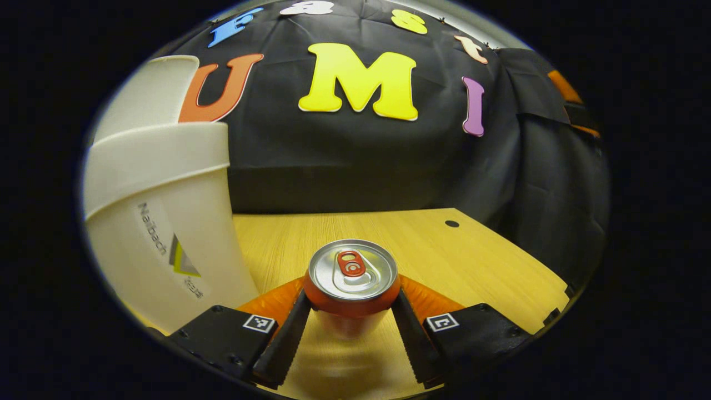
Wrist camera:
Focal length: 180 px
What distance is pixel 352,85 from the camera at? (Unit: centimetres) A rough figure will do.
Estimated at 38 cm.
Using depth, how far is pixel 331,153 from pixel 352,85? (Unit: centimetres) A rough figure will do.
Somewhere around 23 cm.
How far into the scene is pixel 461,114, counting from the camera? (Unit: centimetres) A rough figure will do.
Close to 46 cm.
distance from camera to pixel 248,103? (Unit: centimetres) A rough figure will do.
That's 34 cm.
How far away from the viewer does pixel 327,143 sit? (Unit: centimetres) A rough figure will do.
Around 43 cm.
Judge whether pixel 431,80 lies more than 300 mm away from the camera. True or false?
True.
